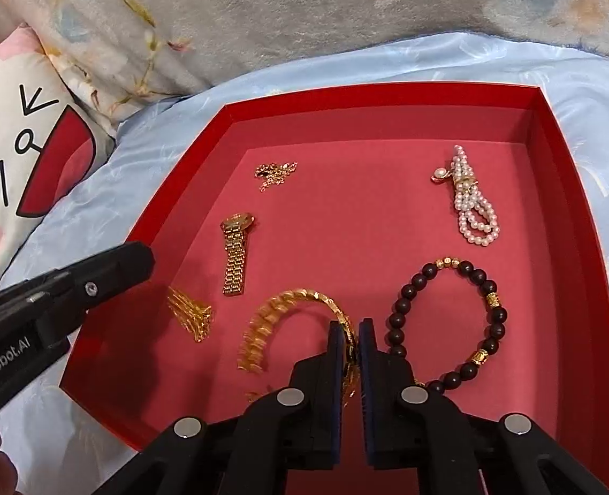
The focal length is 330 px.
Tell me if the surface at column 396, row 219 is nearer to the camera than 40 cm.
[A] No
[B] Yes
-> B
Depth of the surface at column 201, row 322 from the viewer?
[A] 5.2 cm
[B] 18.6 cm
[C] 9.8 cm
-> B
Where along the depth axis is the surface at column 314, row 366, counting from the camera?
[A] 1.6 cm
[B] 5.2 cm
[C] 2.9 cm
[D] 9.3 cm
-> D
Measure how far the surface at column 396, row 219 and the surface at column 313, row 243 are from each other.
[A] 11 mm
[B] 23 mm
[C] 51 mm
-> C
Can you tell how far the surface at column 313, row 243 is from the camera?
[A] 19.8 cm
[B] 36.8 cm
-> A
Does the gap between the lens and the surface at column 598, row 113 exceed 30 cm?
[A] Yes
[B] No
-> B
